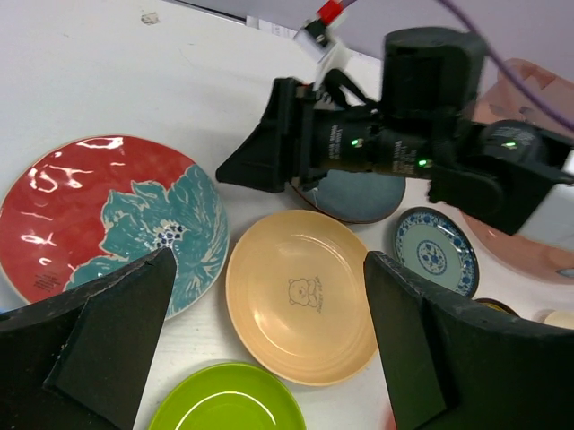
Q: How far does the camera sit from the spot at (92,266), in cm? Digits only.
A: 33.7
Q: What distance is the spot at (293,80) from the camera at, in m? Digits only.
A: 0.299
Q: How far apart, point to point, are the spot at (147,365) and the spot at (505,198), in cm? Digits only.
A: 25.4
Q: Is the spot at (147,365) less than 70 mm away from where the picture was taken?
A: no
